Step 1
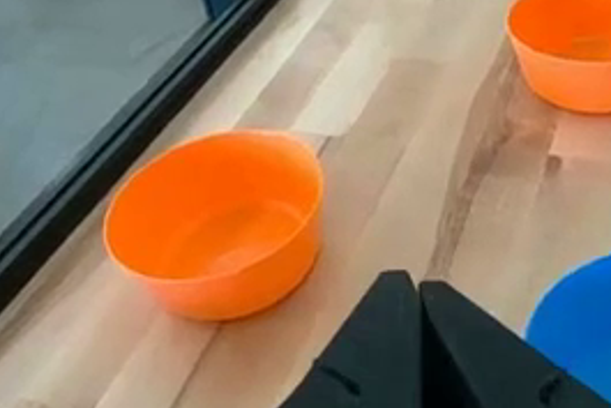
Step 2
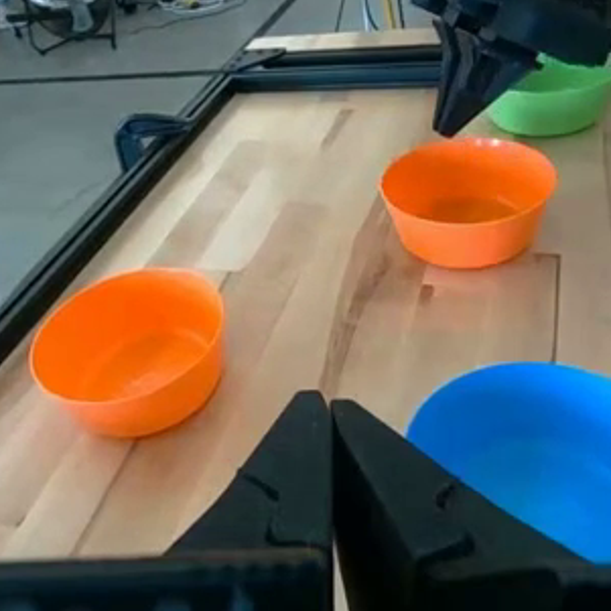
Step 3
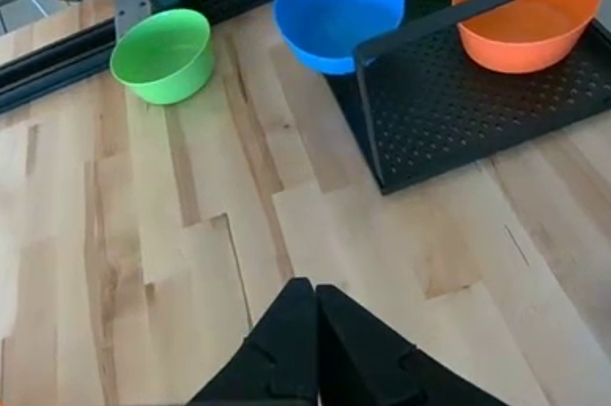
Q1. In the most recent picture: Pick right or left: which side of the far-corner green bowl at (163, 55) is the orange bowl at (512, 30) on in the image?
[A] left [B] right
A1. [B] right

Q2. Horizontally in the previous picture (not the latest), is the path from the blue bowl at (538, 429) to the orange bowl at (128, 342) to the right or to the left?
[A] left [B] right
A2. [A] left

